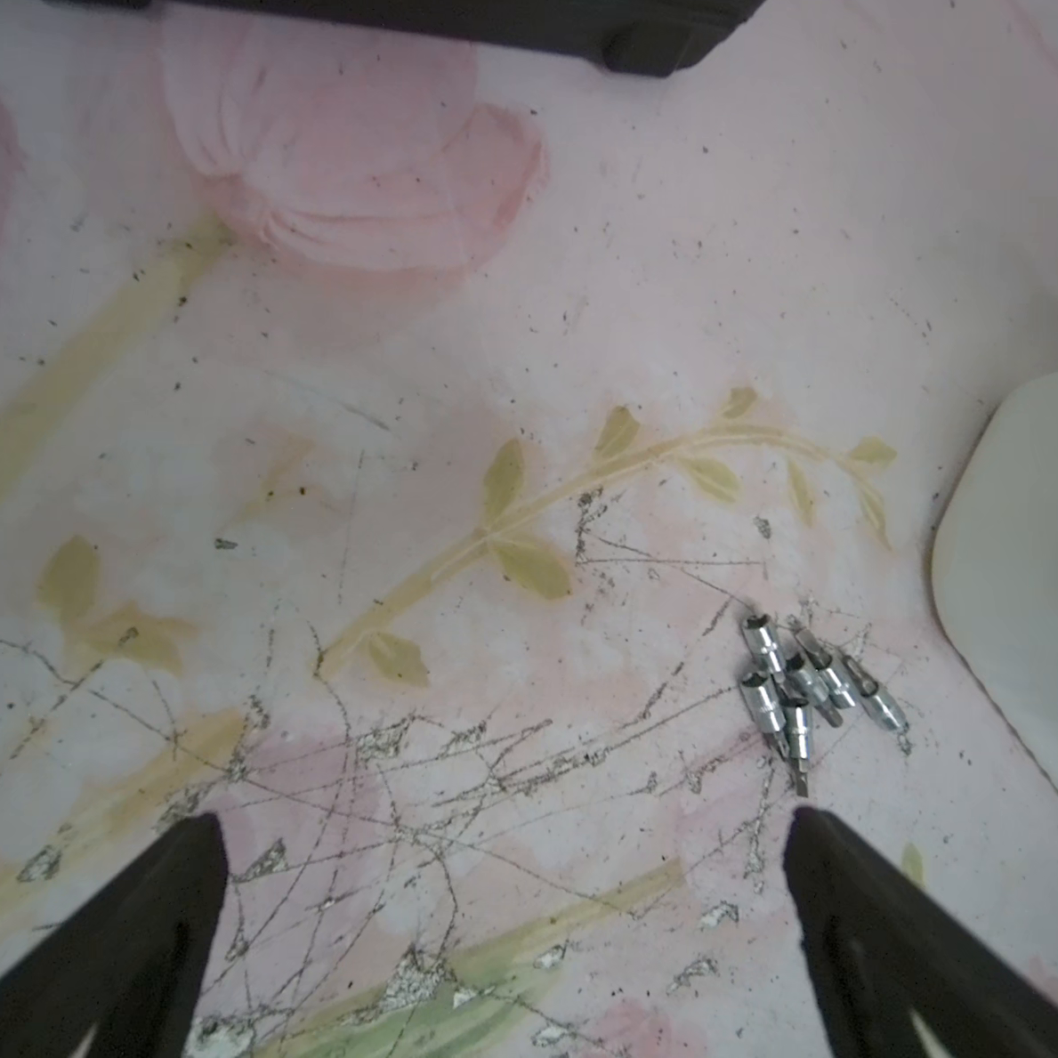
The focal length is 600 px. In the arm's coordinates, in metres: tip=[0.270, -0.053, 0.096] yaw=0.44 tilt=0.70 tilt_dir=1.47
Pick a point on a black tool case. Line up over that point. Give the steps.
Black tool case: pixel (643, 32)
Going straight down, the gripper lands at: (392, 739)
Gap right in the image ~ 0.069 m
Gap up in the image ~ 0.201 m
Image right, in the arm's axes = (cos(yaw), sin(yaw)) = (cos(0.44), sin(0.44)) = (0.905, 0.426)
Image up, in the arm's axes = (-sin(yaw), cos(yaw)) = (-0.426, 0.905)
Move = gap right * image right + gap up * image up = 0.069 * (0.905, 0.426) + 0.201 * (-0.426, 0.905) = (-0.023, 0.211) m
Goal = tip + move = (0.270, -0.053) + (-0.023, 0.211) = (0.247, 0.158) m
Distance to move = sqrt((-0.023)**2 + 0.211**2) = 0.212 m
Lined up to begin with (within 0.02 m)? 0.212 >= 0.02, so no
